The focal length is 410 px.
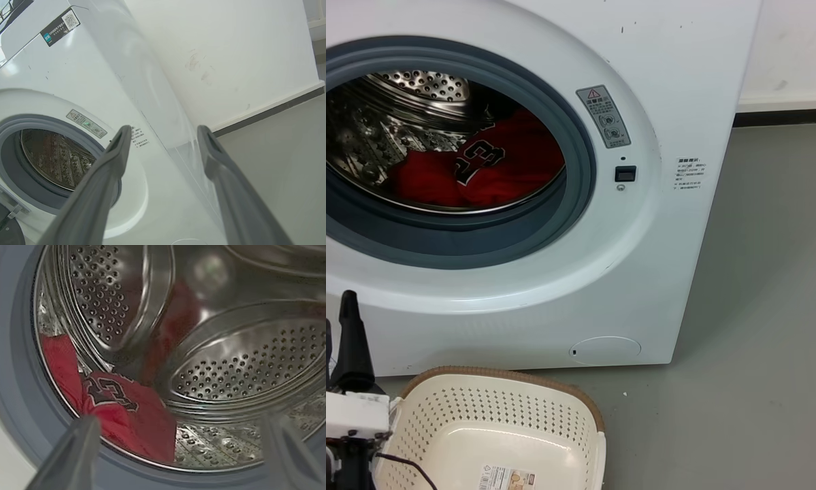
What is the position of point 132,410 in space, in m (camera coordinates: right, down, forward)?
(-0.042, 0.061, 0.572)

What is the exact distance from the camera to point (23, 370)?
1.214ft

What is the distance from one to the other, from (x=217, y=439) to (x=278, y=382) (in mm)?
158

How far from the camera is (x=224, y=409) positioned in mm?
754

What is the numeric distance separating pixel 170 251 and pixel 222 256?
0.266 feet

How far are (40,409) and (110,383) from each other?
0.239 m

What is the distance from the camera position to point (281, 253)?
0.620m

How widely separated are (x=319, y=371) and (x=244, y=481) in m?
0.384

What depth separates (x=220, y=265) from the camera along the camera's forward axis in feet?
2.142

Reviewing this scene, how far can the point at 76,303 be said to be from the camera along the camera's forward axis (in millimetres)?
736

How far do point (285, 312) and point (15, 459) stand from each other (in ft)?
1.585

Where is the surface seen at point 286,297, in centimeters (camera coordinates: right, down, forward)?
(19.8, -11.3, 65.6)

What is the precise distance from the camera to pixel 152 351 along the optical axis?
2.435 ft

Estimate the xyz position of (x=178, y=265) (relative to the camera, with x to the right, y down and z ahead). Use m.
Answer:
(0.025, -0.162, 0.665)

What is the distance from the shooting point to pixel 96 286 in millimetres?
720

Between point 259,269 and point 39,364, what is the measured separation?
38.3cm

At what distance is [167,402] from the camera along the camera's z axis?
76.8 centimetres

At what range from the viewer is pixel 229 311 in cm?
68.4
